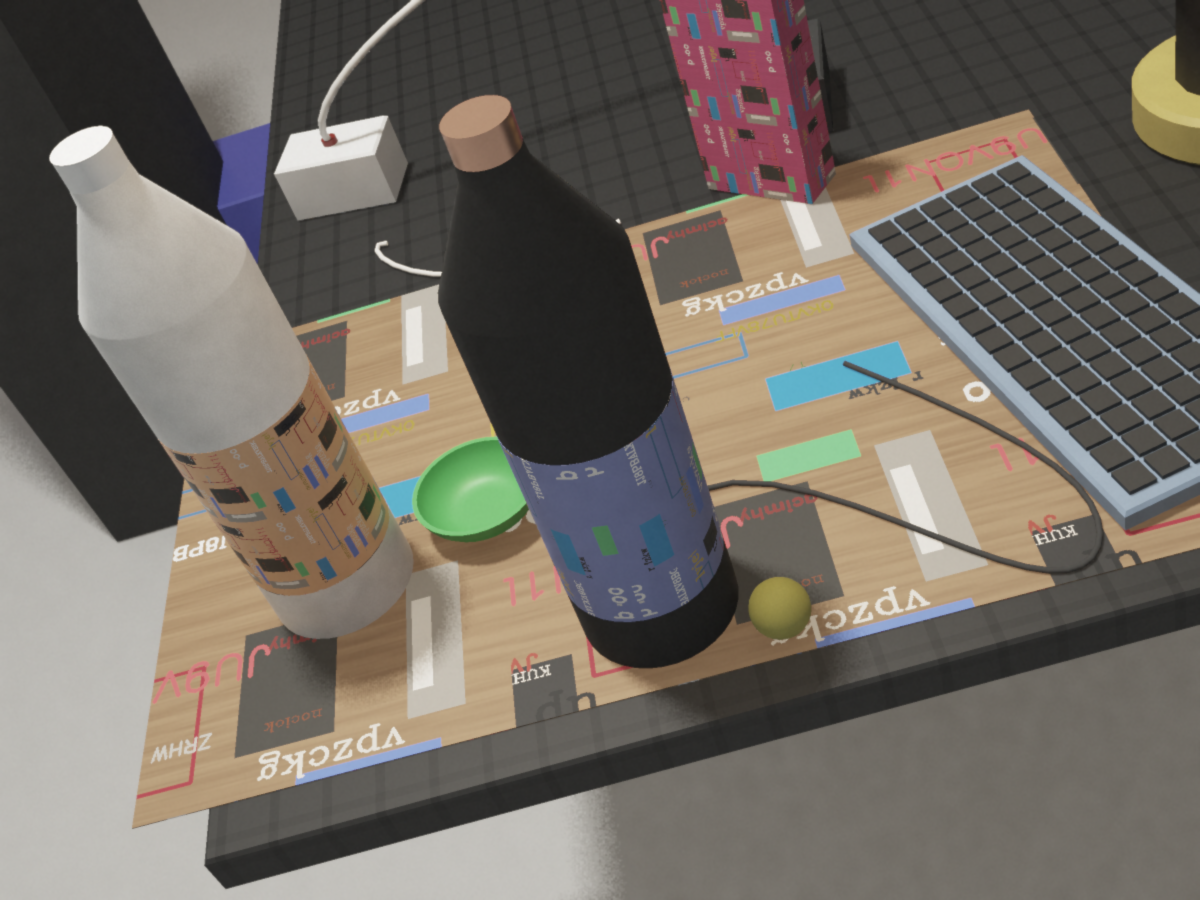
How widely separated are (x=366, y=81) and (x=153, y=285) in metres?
0.704

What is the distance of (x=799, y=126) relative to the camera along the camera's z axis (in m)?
0.953

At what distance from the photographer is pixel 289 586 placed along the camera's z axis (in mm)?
792

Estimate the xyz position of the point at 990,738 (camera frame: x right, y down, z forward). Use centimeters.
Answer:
(44.3, 32.7, 161.4)

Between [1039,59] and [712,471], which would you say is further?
[1039,59]

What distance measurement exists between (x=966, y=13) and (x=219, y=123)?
8.042ft

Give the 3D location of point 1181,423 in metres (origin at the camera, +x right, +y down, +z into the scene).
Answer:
(0.304, -0.014, 0.744)

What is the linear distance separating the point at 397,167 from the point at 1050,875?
38.58 inches

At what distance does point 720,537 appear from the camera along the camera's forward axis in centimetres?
73.3

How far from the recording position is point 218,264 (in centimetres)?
67.7

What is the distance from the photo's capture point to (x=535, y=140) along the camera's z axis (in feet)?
3.800

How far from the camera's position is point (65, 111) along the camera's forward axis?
1.807 metres

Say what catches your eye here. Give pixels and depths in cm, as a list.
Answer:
- keyboard [1059, 328]: 81.8 cm

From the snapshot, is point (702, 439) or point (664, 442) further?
point (702, 439)

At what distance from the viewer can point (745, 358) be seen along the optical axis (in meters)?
0.899

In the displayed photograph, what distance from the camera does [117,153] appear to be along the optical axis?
64.7cm

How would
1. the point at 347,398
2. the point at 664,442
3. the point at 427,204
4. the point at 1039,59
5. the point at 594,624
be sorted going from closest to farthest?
the point at 664,442
the point at 594,624
the point at 347,398
the point at 1039,59
the point at 427,204

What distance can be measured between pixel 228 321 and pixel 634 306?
0.673ft
